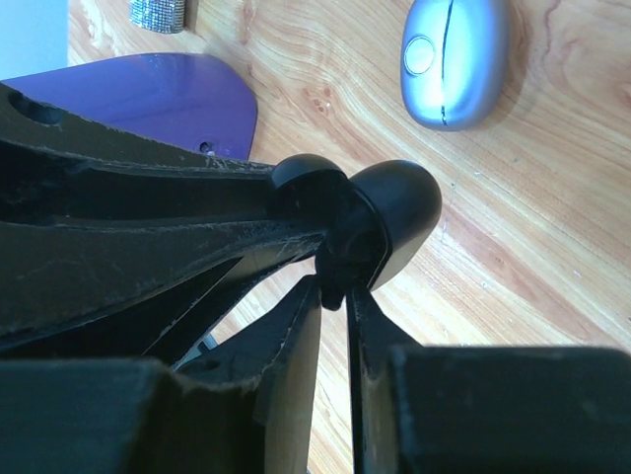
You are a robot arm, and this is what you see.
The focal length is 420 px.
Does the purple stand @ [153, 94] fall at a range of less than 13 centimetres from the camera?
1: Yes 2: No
2
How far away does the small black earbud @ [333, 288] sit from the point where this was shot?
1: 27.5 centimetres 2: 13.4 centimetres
2
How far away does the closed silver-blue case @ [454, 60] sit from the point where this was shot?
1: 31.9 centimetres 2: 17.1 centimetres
2
